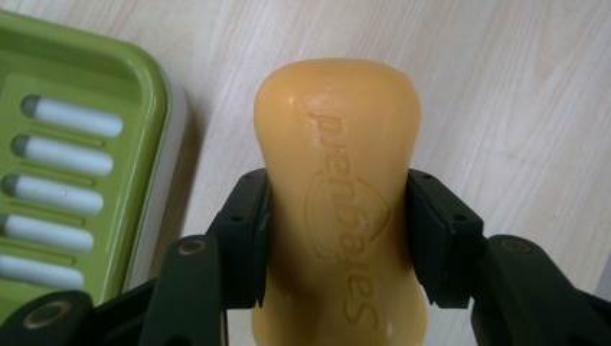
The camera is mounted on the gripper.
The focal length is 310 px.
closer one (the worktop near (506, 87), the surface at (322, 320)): the surface at (322, 320)
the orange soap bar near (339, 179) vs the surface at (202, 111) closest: the orange soap bar near (339, 179)
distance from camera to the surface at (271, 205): 3 inches
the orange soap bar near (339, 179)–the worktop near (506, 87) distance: 5 inches
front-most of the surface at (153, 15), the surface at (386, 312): the surface at (386, 312)
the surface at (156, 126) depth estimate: 4 inches
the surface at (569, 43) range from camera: 6 inches
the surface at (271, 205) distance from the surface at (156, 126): 2 inches
